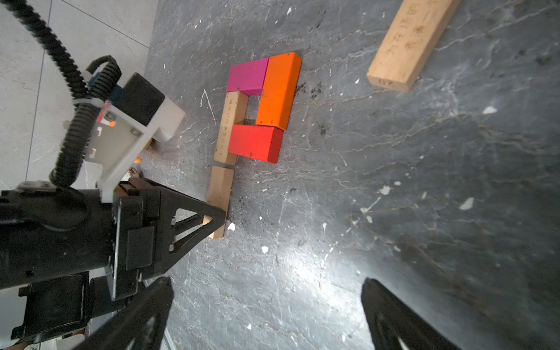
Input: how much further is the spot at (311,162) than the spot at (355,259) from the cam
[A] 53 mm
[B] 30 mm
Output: [B] 30 mm
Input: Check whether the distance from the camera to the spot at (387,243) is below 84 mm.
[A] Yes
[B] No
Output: [B] No
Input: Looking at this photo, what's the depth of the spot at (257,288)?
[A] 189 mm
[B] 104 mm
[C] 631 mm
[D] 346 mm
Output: [A] 189 mm
